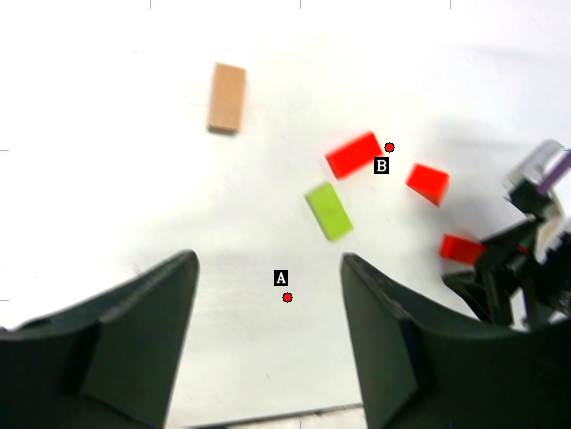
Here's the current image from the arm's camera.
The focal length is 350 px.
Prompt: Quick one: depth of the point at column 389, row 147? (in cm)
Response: about 34.9 centimetres

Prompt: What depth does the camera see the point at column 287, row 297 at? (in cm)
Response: about 32.9 centimetres

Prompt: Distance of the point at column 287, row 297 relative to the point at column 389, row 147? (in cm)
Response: about 18.0 centimetres

